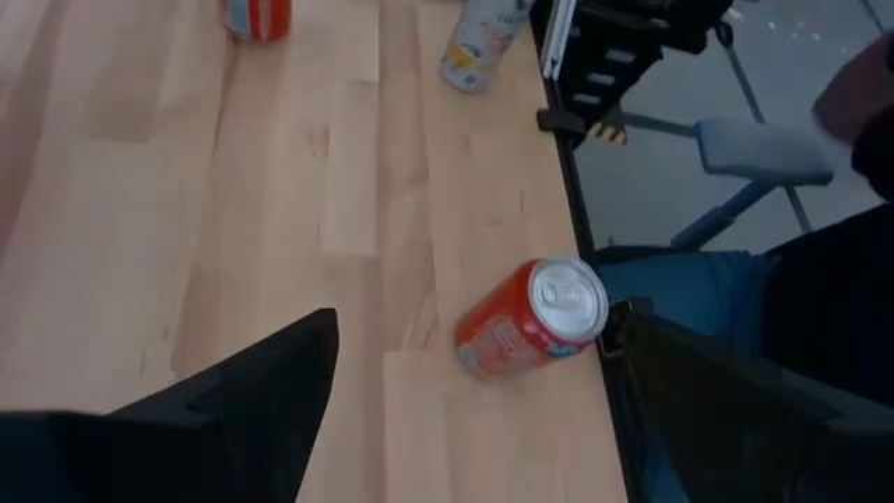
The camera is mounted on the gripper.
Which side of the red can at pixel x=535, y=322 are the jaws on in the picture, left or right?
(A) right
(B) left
B
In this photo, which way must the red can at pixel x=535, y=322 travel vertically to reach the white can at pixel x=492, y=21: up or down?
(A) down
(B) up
B
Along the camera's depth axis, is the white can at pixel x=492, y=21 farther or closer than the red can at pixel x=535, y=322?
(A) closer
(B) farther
B
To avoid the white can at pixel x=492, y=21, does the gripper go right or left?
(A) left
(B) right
A
